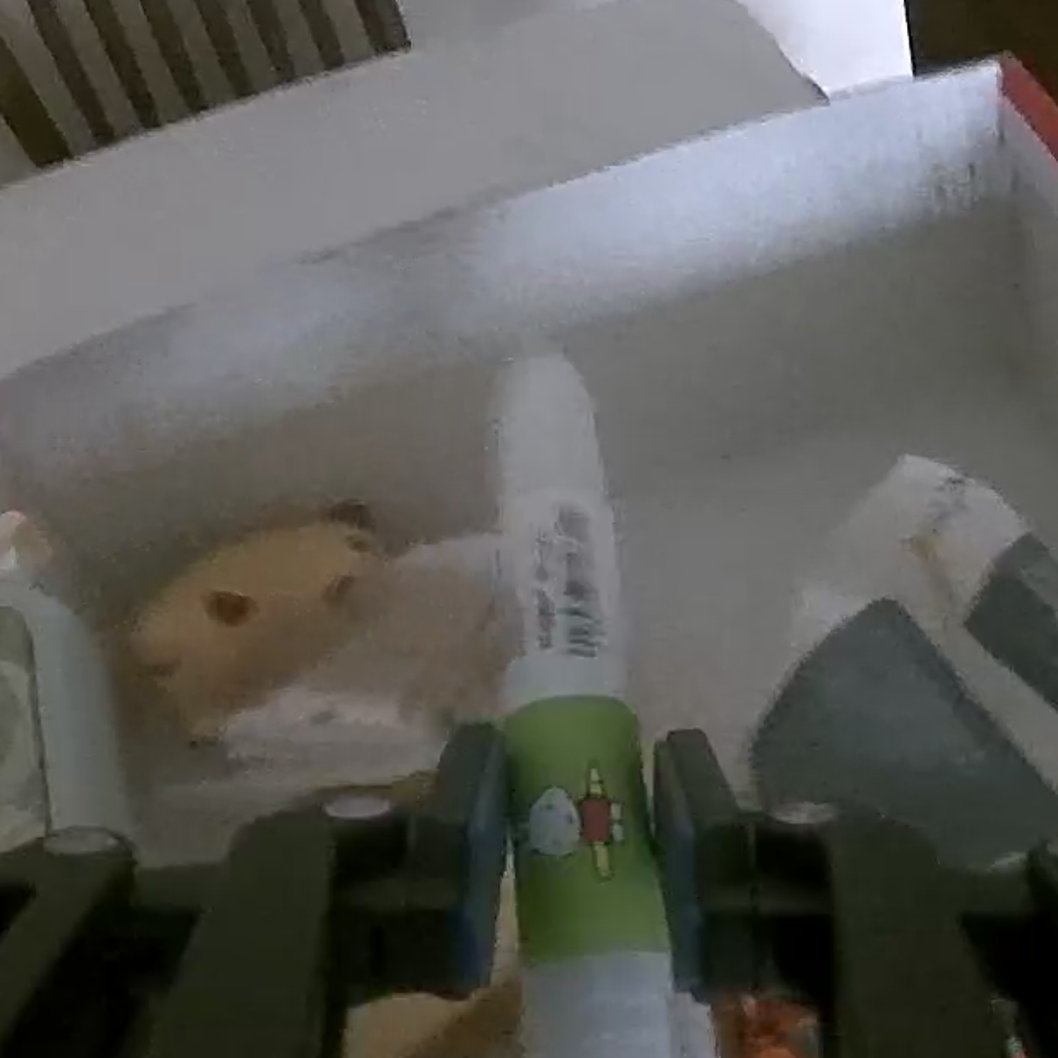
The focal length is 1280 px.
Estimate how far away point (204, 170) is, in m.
0.548
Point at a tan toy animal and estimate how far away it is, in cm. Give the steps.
Location: (264, 606)
Edge pixels: (158, 684), (370, 525)
Span in pixels = √((370 - 158)² + (684 - 525)²) = 265 px
True span ≈ 6.9 cm
Depth = focal length × true span / span in pixels = 1280 × 6.9 / 265 = 33.3 cm
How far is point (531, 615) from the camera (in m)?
0.155
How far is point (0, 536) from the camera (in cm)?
20.4
